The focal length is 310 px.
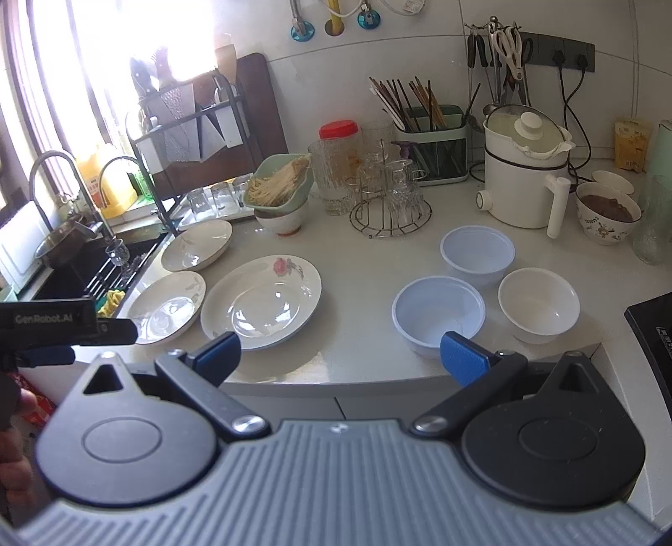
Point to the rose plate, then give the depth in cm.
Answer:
(261, 301), 49.2 cm

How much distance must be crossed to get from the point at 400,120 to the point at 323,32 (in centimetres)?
28.6

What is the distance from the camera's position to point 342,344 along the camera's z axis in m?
0.405

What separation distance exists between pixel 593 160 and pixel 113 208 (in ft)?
5.286

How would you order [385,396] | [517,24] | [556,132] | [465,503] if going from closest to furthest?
1. [465,503]
2. [385,396]
3. [556,132]
4. [517,24]

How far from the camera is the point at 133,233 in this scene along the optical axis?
0.858m

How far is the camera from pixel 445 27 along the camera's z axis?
55.0 centimetres

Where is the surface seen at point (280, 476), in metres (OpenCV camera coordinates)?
(-0.010, 0.036, 0.041)

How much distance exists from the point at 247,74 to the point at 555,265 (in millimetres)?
757

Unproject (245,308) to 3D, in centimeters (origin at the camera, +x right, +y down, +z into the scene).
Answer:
(-15.6, 8.5, 48.5)

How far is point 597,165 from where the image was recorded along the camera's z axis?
65.4 cm

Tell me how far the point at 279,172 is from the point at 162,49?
400 millimetres

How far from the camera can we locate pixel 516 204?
49.4 centimetres

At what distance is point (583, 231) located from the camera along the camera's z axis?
47.2 cm

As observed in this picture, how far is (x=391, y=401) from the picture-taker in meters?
0.381

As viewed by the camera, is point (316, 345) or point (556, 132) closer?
point (316, 345)

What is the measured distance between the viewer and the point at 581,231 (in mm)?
474

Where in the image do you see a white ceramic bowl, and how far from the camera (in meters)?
(539, 305), 0.377 meters

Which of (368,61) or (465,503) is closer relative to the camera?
(465,503)
